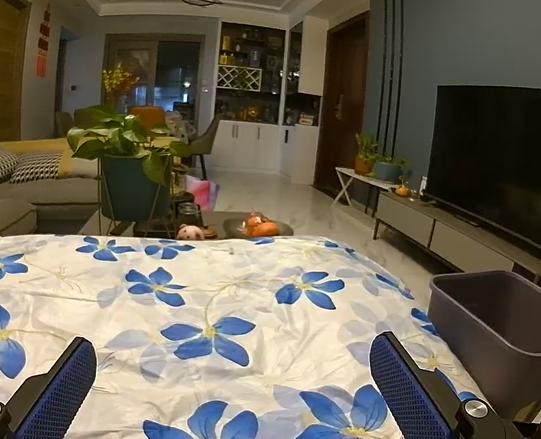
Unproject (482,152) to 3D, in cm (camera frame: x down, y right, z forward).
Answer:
(-43.1, 130.7, 177.0)

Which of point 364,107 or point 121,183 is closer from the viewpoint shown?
point 121,183

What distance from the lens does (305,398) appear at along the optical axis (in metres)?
0.238

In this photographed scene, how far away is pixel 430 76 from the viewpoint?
2.372m

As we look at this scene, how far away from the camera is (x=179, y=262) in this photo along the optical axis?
46.0 centimetres

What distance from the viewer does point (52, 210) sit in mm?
1405

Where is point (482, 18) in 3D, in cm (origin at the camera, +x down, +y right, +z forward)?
(-142.0, 151.2, 171.1)

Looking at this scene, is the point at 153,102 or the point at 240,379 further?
the point at 153,102

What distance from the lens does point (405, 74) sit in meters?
2.672

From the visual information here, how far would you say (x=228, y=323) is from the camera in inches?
12.82

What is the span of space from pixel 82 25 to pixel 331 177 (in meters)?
4.157

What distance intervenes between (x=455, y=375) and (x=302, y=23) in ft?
15.748

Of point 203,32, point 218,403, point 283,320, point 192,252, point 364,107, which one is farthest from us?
point 203,32

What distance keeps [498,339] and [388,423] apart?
0.159 meters

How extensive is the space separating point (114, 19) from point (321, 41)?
2952mm

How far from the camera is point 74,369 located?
80mm

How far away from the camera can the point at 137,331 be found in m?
0.291

